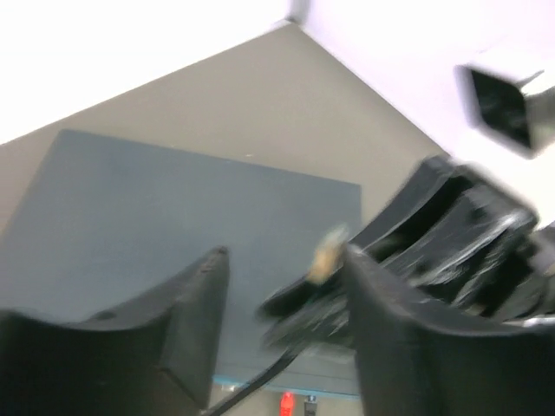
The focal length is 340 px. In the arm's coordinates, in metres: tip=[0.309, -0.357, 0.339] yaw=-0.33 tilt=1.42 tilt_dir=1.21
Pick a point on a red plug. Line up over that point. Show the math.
Red plug: pixel (288, 399)
Going straight down, the gripper lands at: (241, 349)
Error right in the image ≈ 0.056 m
Error up in the image ≈ -0.049 m
Image right, in the arm's axes = (cos(yaw), sin(yaw)) = (cos(-0.33), sin(-0.33)) = (0.946, -0.324)
Image up, in the arm's axes = (-sin(yaw), cos(yaw)) = (0.324, 0.946)
Move = error right × image right + error up × image up = 0.056 × (0.946, -0.324) + (-0.049) × (0.324, 0.946) = (0.037, -0.064) m
New position = tip + move = (0.309, -0.357) + (0.037, -0.064) = (0.346, -0.421) m
Length of the move = √(0.037² + (-0.064)²) = 0.074 m
Lined up before moving (within 0.02 m)? 0.074 ≥ 0.02, so no
